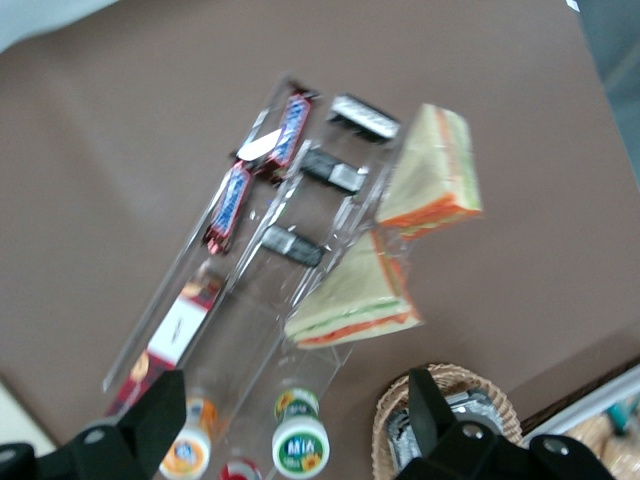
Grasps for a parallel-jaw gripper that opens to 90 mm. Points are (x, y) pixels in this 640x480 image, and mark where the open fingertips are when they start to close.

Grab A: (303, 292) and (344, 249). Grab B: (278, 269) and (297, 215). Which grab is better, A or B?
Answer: B

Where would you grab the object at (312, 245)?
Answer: [[282, 262], [301, 225]]

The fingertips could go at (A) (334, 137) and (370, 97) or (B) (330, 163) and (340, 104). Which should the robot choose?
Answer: A

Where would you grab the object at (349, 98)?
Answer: [[349, 145], [370, 97]]

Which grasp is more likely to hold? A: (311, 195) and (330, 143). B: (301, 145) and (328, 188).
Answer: A

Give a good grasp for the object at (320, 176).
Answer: [[319, 193], [337, 152]]

